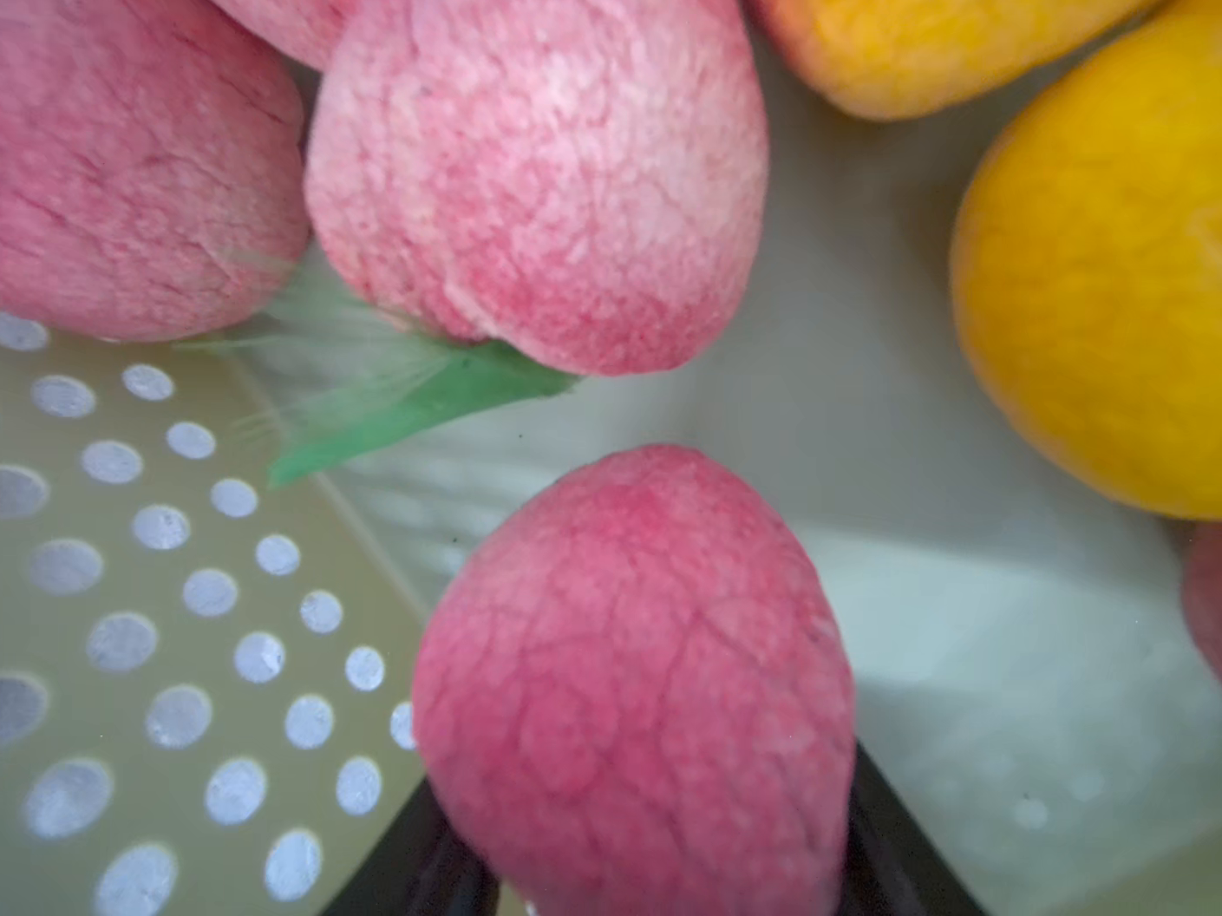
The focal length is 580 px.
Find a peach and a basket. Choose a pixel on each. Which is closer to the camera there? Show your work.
Peach: pixel (636, 675), depth ≈ 6.1 cm
Basket: pixel (144, 631), depth ≈ 9.9 cm
Depths: 6.1 < 9.9
Answer: peach
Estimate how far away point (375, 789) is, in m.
0.112
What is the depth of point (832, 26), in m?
0.072
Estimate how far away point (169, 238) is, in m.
0.100
